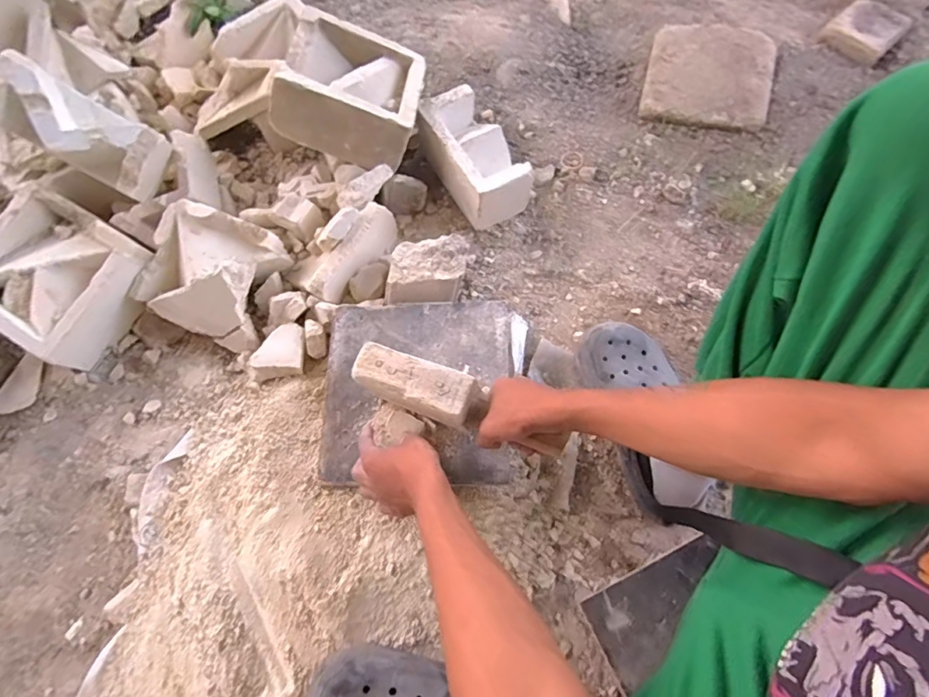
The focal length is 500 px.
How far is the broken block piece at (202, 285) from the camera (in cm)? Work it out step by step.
Edges: (163, 212), (290, 267)
True size ≈ 20.4 cm
Size in pixels = sqrt((290 - 163)^2 + (267 - 212)^2) = 138 px
Distance = focal length * true size / size in pixels = 500 * 20.4 / 138 = 73.9 cm
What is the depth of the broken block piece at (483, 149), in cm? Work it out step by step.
Edges: (432, 97), (515, 216)
True size ≈ 23.7 cm
Size in pixels = sqrt((515 - 432)^2 + (216 - 97)^2) = 145 px
Distance = focal length * true size / size in pixels = 500 * 23.7 / 145 = 81.7 cm
